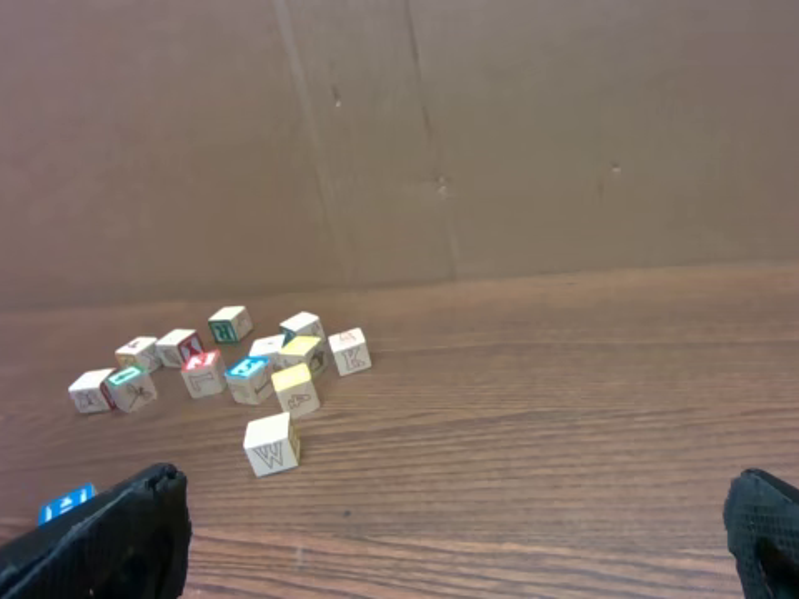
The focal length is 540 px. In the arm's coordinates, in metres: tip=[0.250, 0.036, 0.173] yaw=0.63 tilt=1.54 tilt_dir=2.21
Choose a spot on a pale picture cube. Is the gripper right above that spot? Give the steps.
Pale picture cube: pixel (295, 390)
Spot straight below the gripper: below the picture
Error right in the picture: about -0.172 m
Error up in the picture: about 0.292 m
Picture right, in the arm's axes = (cos(yaw), sin(yaw)) = (cos(0.63), sin(0.63)) = (0.808, 0.589)
Picture up, in the arm's axes = (-sin(yaw), cos(yaw)) = (-0.589, 0.808)
Move = error right * picture right + error up * picture up = -0.172 * (0.808, 0.589) + 0.292 * (-0.589, 0.808) = (-0.311, 0.135) m
Target = tip + move = (0.250, 0.036) + (-0.311, 0.135) = (-0.061, 0.171) m
Length of the move = sqrt((-0.311)^2 + 0.135^2) = 0.339 m
Lined up (within 0.02 m)? 0.339 >= 0.02, so no
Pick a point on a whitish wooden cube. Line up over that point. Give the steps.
Whitish wooden cube: pixel (272, 441)
Spot straight below the gripper: below the picture
Error right in the picture: about -0.168 m
Error up in the picture: about 0.225 m
Picture right, in the arm's axes = (cos(yaw), sin(yaw)) = (cos(0.63), sin(0.63)) = (0.808, 0.589)
Picture up, in the arm's axes = (-sin(yaw), cos(yaw)) = (-0.589, 0.808)
Move = error right * picture right + error up * picture up = -0.168 * (0.808, 0.589) + 0.225 * (-0.589, 0.808) = (-0.268, 0.083) m
Target = tip + move = (0.250, 0.036) + (-0.268, 0.083) = (-0.018, 0.119) m
Length of the move = sqrt((-0.268)^2 + 0.083^2) = 0.281 m
Lined up to begin with (within 0.02 m)? 0.281 >= 0.02, so no
